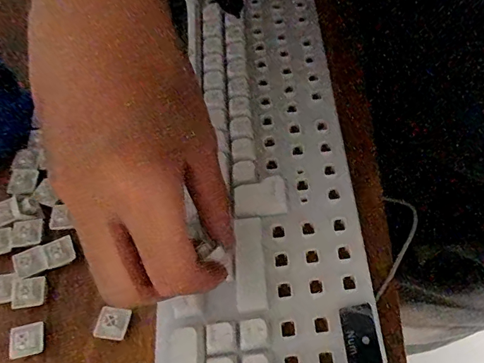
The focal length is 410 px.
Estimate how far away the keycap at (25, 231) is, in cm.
26.3
